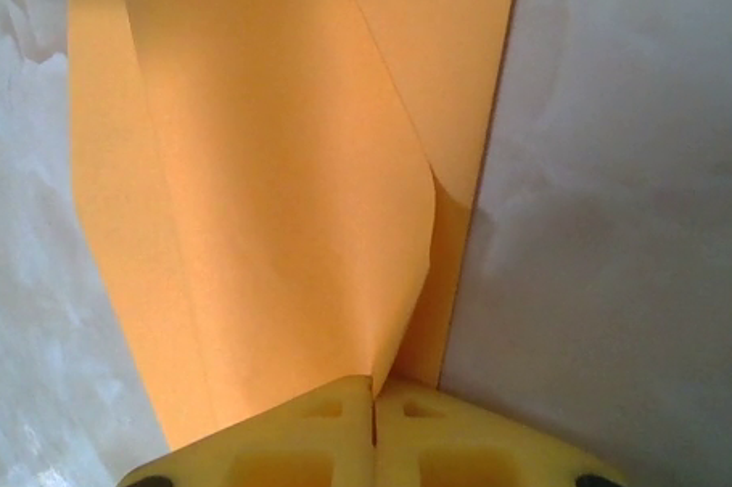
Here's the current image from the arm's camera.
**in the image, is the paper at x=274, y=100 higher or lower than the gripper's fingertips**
higher

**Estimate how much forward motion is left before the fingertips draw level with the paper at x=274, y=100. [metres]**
0.014 metres

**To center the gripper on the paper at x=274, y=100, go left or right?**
left

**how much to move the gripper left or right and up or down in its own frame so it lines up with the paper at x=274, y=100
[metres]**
left by 0.014 metres, then up by 0.043 metres

